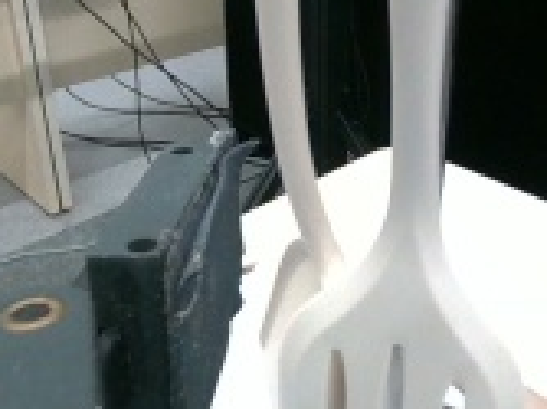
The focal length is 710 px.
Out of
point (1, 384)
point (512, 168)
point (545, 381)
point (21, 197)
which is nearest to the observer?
point (1, 384)

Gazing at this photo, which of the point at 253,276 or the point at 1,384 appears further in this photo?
the point at 253,276

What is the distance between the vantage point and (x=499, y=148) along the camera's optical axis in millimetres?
1387

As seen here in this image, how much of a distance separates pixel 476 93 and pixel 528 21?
0.646 ft

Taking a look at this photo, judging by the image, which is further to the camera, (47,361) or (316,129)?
(316,129)

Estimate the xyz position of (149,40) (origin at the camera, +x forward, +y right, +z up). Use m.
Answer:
(1.733, -0.297, 0.399)

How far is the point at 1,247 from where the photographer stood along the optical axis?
170.0 centimetres

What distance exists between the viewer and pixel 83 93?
7.555 ft

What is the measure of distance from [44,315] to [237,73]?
155.6 cm

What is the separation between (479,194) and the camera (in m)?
0.601

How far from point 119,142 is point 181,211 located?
2.060 m

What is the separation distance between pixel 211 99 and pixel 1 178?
1.928 ft

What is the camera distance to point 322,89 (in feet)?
5.039

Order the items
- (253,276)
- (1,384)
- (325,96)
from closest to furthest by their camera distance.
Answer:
(1,384), (253,276), (325,96)

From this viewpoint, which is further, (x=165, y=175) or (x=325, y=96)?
(x=325, y=96)

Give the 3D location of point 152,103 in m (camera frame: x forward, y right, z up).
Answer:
(2.070, -0.342, 0.295)

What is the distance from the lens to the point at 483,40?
1313 millimetres

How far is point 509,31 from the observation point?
126.2 cm

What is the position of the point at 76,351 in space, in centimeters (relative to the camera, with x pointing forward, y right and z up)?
(6.7, -1.7, -1.3)

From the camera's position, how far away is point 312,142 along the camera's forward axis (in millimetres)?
1616

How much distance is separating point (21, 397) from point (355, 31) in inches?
59.85

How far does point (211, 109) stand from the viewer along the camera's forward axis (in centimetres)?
193.6

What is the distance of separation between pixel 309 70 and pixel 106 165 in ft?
2.355
